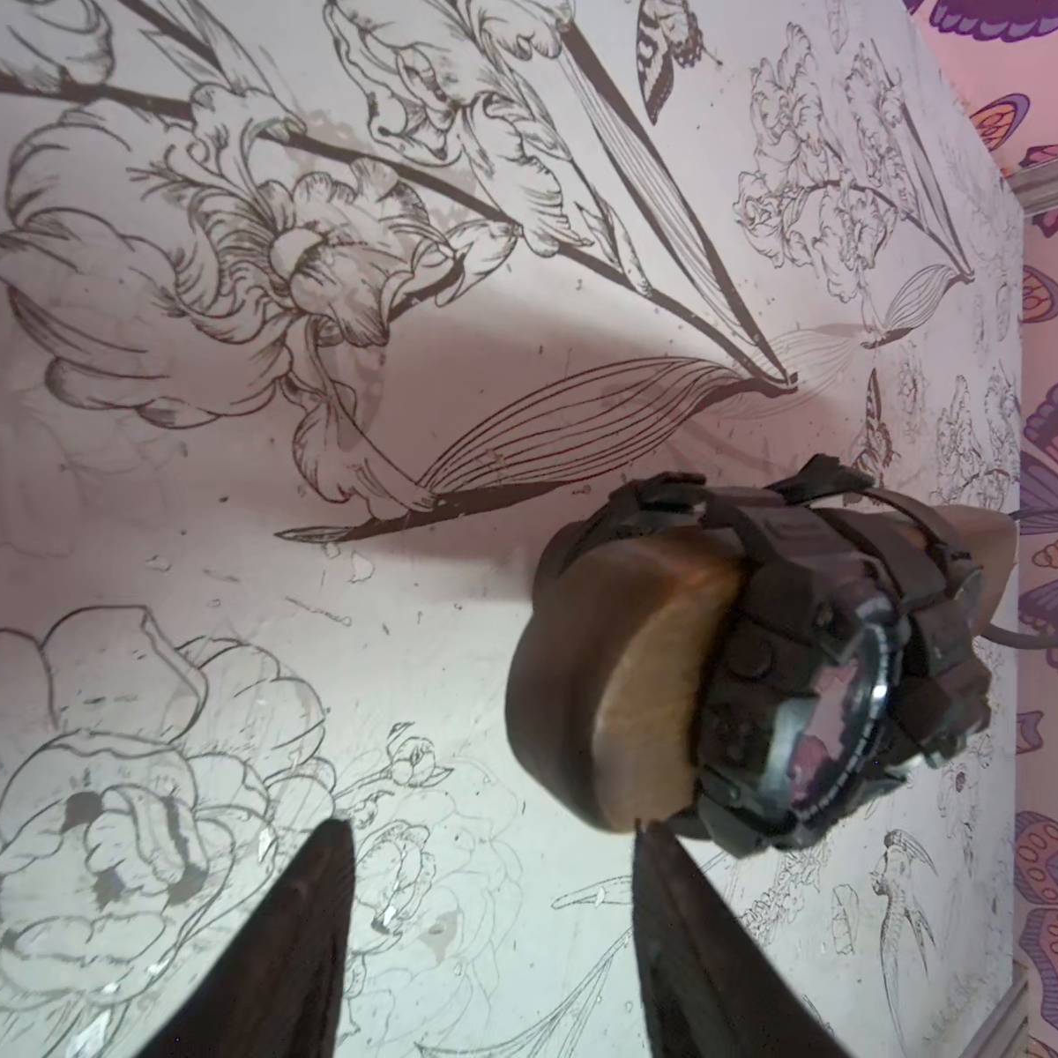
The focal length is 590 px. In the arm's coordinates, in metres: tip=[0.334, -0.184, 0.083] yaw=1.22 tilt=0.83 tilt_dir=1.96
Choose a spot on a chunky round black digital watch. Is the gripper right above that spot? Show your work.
Chunky round black digital watch: at (846, 685)
Going straight down, the gripper lands at: (319, 741)
Error right in the picture ≈ 0.060 m
Error up in the picture ≈ 0.022 m
Picture right, in the arm's axes = (cos(yaw), sin(yaw)) = (cos(1.22), sin(1.22)) = (0.344, 0.939)
Picture up, in the arm's axes = (-sin(yaw), cos(yaw)) = (-0.939, 0.344)
Move = error right × picture right + error up × picture up = 0.060 × (0.344, 0.939) + 0.022 × (-0.939, 0.344) = (0.000, 0.064) m
Goal = tip + move = (0.334, -0.184) + (0.000, 0.064) = (0.334, -0.120) m
Distance to move = √(0.000² + 0.064²) = 0.064 m
Lined up (within 0.02 m)? 0.064 ≥ 0.02, so no
